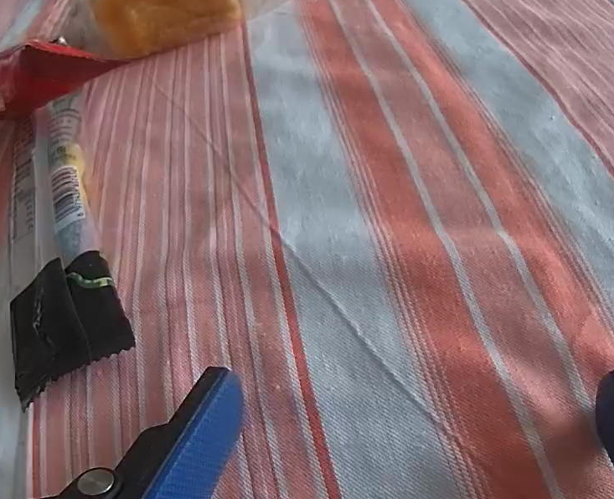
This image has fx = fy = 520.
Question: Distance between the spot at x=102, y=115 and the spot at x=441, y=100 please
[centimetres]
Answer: ~14.8 centimetres.

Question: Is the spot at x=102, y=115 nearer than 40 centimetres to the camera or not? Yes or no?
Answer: Yes.

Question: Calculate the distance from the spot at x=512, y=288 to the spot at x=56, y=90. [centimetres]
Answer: ~20.3 centimetres.

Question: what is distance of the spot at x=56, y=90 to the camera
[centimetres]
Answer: ~20.6 centimetres.

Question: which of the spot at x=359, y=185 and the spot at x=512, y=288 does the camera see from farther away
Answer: The spot at x=359, y=185.

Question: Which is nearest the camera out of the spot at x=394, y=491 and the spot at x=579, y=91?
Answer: The spot at x=394, y=491.

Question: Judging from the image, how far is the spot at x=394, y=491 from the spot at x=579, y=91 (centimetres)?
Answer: ~16.2 centimetres.

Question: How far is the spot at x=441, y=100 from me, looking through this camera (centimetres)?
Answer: ~18.3 centimetres.

